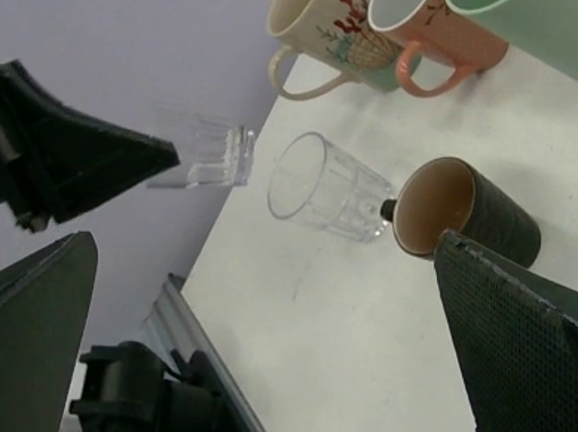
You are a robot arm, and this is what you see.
Is the fingertip distance to the mint green tumbler at (550, 12) shorter than 8 inches? Answer yes or no.
Answer: No
Suppose you drive the end effector forward by 30 inches. Would you still come up short of the beige mug at (320, 5)? Answer yes or no.
Answer: No
Estimate the left/right move needed to align the gripper with the beige mug at (320, 5).
Answer: Right: 1.9 inches
